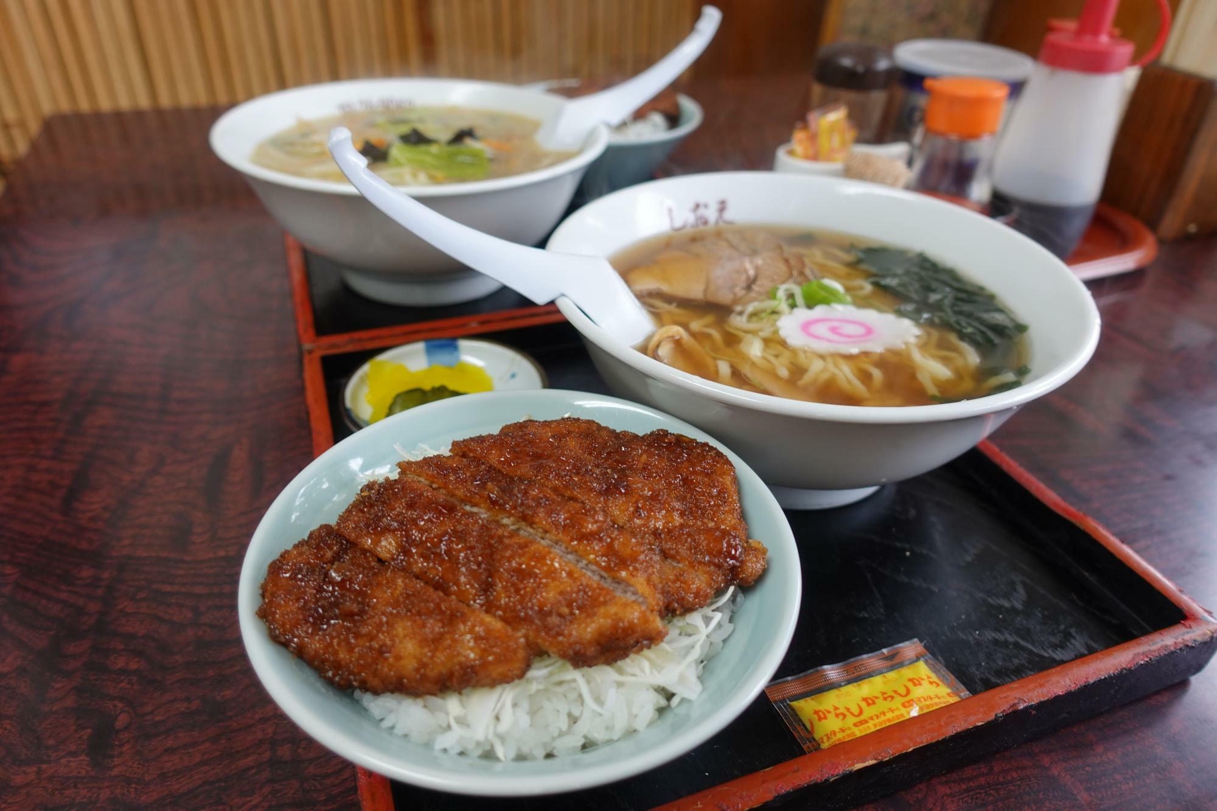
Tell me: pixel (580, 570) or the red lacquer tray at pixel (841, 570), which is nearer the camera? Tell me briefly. Pixel (580, 570).
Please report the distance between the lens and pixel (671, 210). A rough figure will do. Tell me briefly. It's 46 cm away.
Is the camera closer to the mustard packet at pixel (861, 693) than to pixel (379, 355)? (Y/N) Y.
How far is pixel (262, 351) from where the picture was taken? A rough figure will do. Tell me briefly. Roughly 47 cm from the viewpoint.
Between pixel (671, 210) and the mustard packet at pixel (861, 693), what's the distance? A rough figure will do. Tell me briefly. 25 cm
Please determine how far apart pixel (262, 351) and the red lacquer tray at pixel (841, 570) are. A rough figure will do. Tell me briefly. Just about 30 cm.
